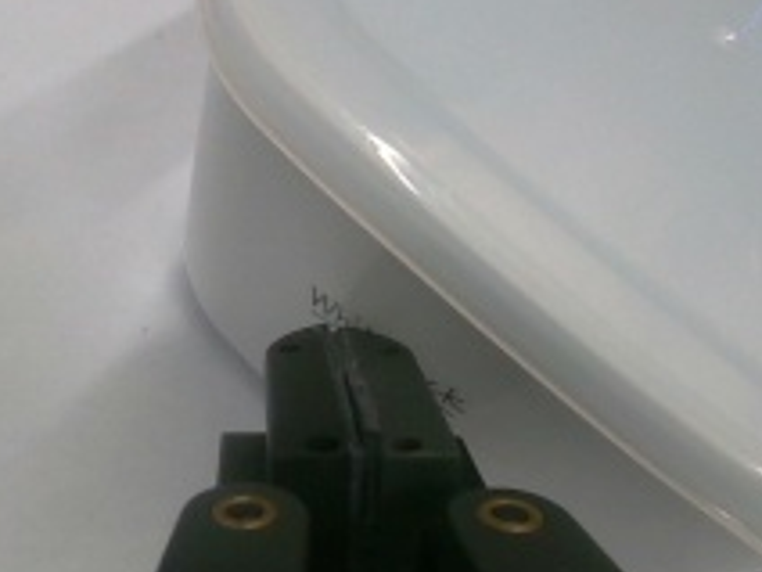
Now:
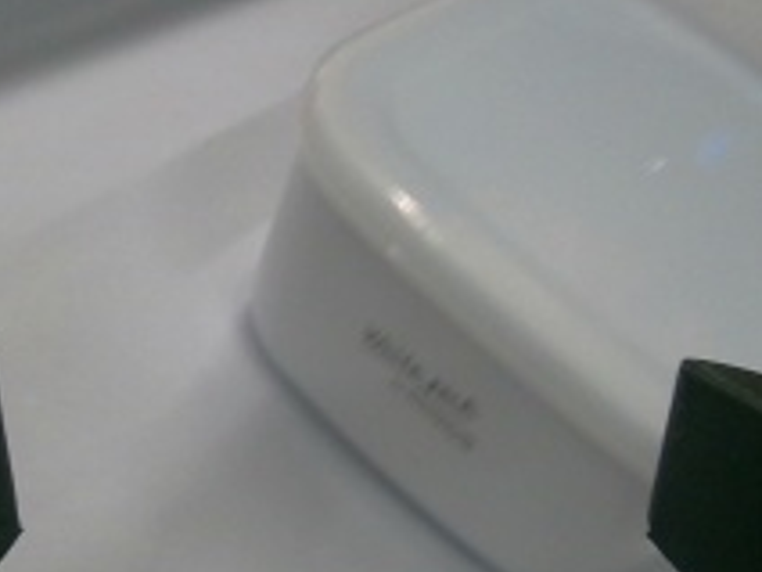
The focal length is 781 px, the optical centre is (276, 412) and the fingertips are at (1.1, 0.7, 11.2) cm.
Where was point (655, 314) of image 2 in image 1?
[725, 250]
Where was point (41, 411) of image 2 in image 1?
out of view
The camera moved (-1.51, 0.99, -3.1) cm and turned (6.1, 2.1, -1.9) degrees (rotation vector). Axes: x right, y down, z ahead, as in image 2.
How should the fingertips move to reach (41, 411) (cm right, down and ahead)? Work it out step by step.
Same point in image 1: out of view, so can't triangulate
Depth by eye ≈ 15.7 cm
Right of the camera = (x - centre x) * depth / focal length = (41 - 276) * 15.7 / 781 = -4.7 cm
Down from the camera = (y - centre y) * depth / focal length = (411 - 412) * 15.7 / 781 = 0.0 cm
From the fingertips = (right, down, depth) - fingertips = (-4.7, 0.0, 15.7) - (1.1, 0.7, 11.2) = (-5.8, -0.7, 4.5) cm
Would closing now pinch that exact spot? no
